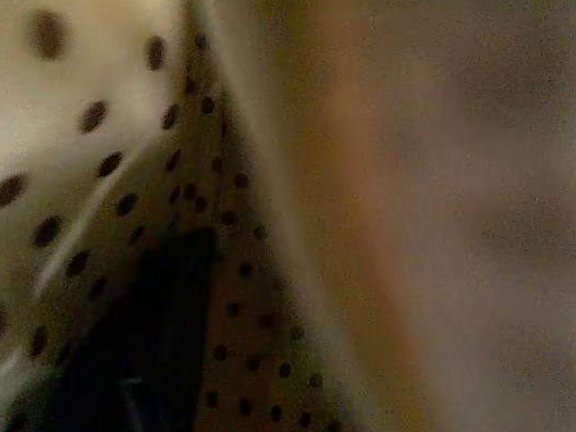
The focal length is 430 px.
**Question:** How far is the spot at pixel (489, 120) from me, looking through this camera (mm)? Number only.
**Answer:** 74

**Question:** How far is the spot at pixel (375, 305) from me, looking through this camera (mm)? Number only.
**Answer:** 77

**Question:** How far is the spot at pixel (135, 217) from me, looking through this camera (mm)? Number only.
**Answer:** 74

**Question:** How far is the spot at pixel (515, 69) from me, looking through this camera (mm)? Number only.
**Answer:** 73

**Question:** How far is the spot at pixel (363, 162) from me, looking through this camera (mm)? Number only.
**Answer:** 75

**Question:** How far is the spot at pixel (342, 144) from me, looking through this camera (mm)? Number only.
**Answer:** 74

